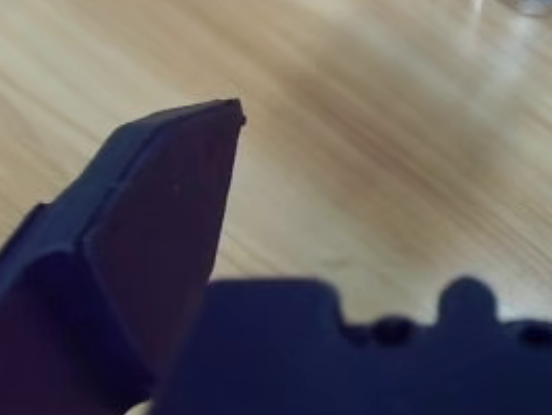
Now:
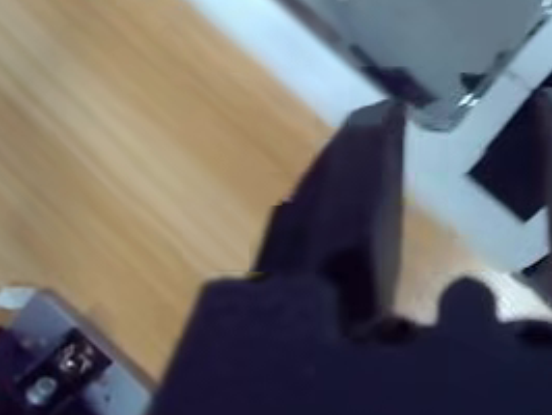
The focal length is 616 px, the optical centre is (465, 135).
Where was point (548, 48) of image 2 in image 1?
out of view
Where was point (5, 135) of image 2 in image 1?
out of view
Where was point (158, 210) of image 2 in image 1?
out of view
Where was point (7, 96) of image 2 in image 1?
out of view
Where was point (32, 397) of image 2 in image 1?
out of view
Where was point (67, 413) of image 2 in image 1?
out of view
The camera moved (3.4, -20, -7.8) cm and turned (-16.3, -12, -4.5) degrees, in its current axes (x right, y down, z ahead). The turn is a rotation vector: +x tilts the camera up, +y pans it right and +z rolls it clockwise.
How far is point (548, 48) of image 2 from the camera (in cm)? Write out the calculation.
Same point in image 1: out of view, so can't triangulate
Depth by eye ≈ 14.2 cm
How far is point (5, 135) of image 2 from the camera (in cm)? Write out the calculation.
Same point in image 1: out of view, so can't triangulate
Depth by eye ≈ 41.4 cm
